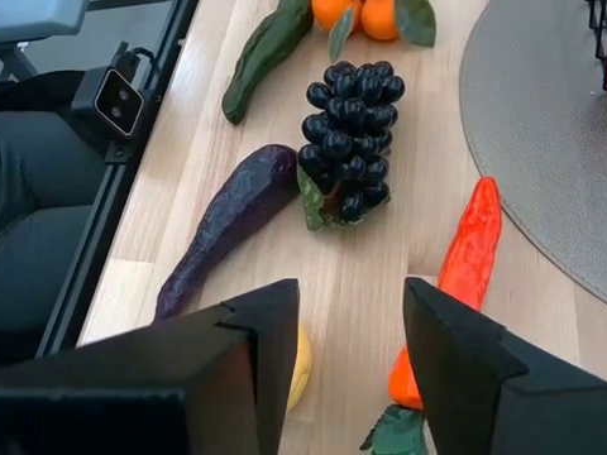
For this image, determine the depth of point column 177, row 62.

39.7 cm

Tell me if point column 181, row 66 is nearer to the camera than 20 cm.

no

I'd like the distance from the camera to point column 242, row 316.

7.0 cm

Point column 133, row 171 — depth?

35.2 cm

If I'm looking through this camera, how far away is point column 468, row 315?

8.2 cm

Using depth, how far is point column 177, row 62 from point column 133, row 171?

12.4 cm

